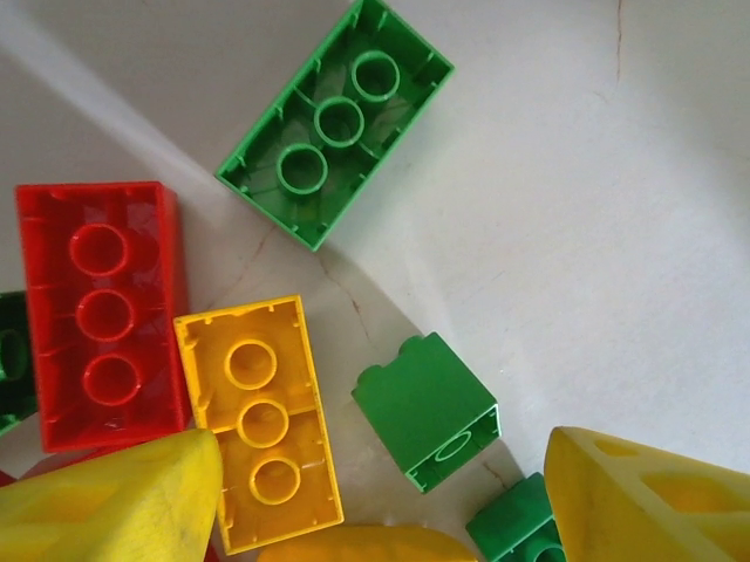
Operator: If a caption for this image read 'the small green brick at (428, 408) is on the right, the yellow brick at (260, 422) is on the left', would the caption contain an error?
A. no
B. yes
Robot: A
Operator: If the right half of the photo were blacked out, could you still see the red brick at (103, 310)?
A. no
B. yes
Robot: B
Operator: In the picture, if the red brick at (103, 310) slid a little to the left, would the sideways gap between the red brick at (103, 310) and the small green brick at (428, 408) widen?
A. yes
B. no
Robot: A
